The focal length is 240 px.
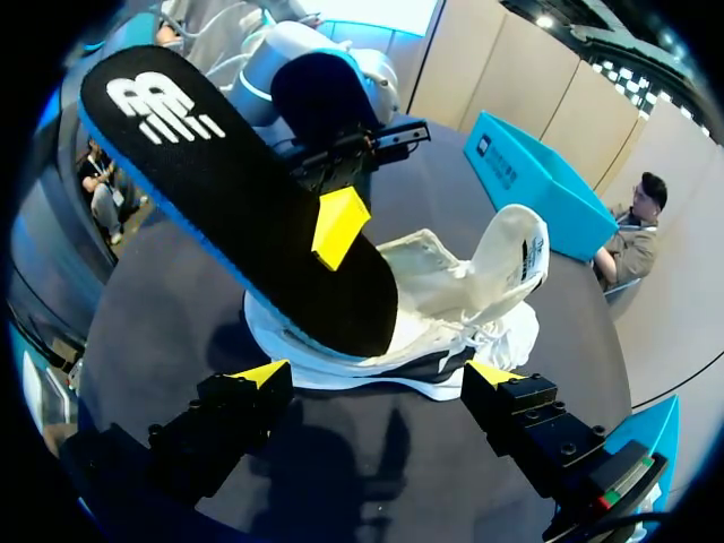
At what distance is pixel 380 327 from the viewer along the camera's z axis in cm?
15.7

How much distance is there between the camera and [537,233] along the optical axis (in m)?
0.116

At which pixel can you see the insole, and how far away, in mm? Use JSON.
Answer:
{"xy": [227, 192], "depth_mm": 73}

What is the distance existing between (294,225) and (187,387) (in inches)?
7.91

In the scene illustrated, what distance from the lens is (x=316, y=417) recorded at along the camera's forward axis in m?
0.178

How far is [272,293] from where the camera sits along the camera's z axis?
84 millimetres

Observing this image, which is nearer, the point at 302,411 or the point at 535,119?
the point at 302,411

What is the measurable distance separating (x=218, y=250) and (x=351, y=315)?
8.0cm

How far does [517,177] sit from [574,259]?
26.0cm

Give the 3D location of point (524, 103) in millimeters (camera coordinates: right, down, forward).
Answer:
(1326, -1587, 1414)

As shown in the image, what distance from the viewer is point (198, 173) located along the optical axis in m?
0.062

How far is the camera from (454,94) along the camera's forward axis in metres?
1.433

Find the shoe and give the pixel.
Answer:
[464,296]

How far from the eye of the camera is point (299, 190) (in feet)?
0.352

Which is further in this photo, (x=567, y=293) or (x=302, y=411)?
(x=567, y=293)

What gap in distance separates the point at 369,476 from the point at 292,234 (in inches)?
7.98

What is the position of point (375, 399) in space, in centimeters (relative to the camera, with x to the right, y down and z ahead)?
(-0.3, 11.1, 19.8)

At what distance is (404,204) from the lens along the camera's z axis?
368 millimetres

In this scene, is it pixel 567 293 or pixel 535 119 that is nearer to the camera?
pixel 567 293
